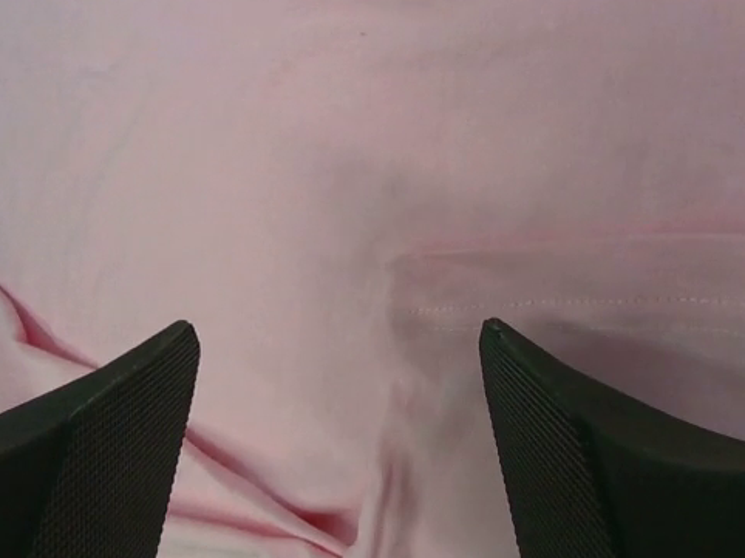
Moving straight along its axis, the tool tip reaches the level of the pink cloth at pixel (336, 121) after 0.079 m.
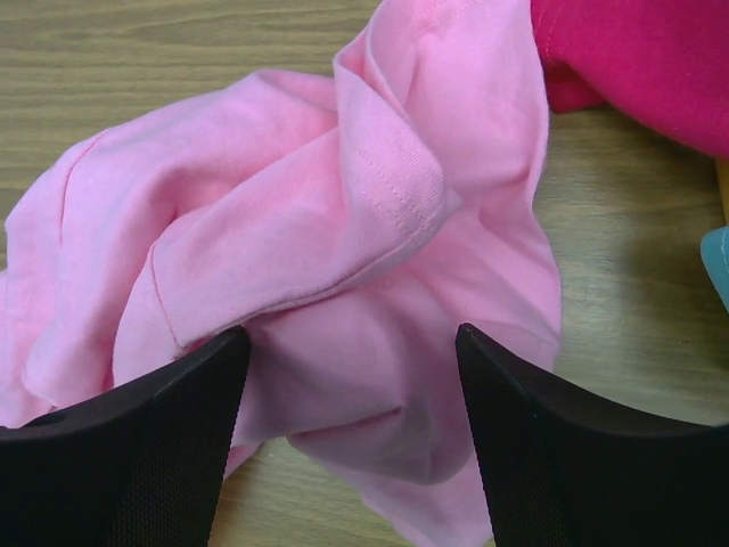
Moving straight along its axis, the tool tip reaches the level of the pink cloth at pixel (190, 215) after 0.035 m.
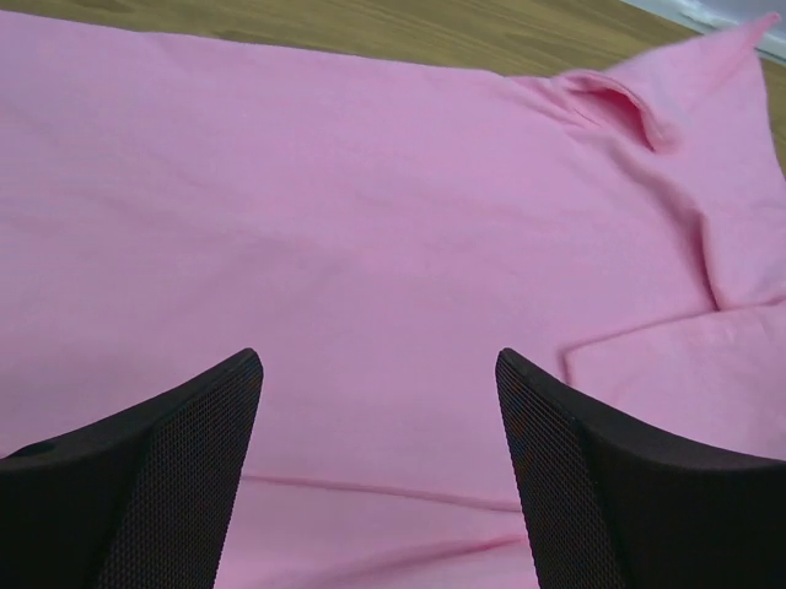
Moving straight along its axis, the tool tip reaches the level of the pink cloth at pixel (377, 223) after 0.142 m.
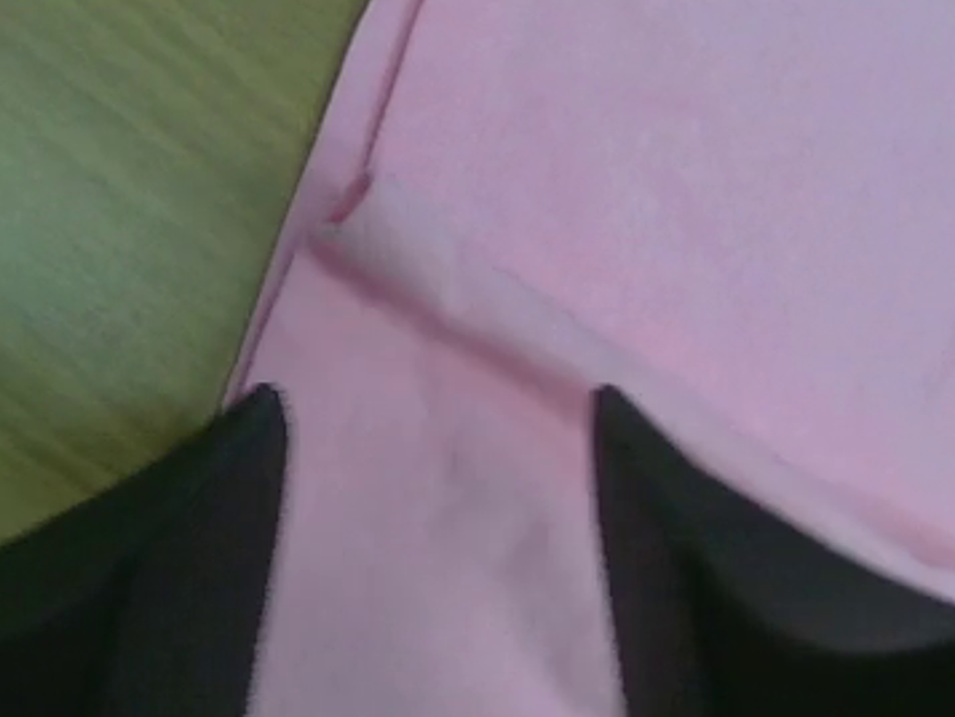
Moving straight along its axis, the tool tip reaches the level of the pink cloth at pixel (835, 76) after 0.133 m.
